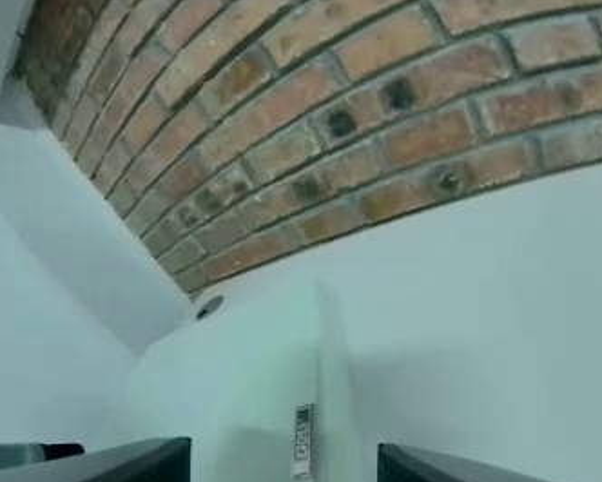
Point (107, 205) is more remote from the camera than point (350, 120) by 21.3 cm.
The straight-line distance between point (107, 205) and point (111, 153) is 13.9 cm.
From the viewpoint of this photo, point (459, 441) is 13.8 cm away.
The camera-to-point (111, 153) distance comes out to 47.5 cm.
